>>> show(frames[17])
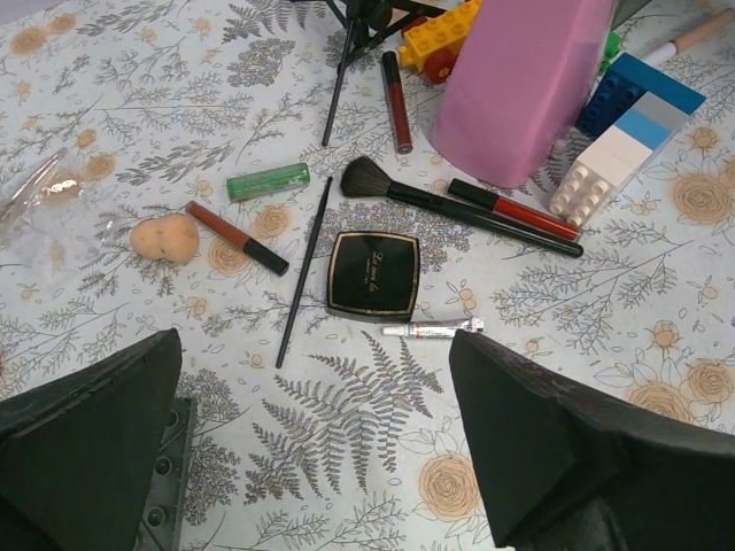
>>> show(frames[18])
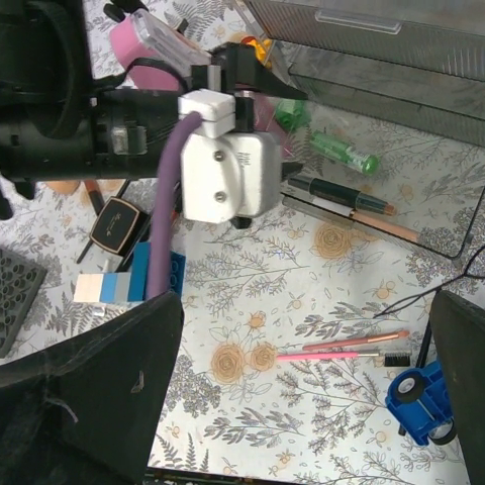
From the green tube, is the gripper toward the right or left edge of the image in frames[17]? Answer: right
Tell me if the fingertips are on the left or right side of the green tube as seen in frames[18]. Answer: left
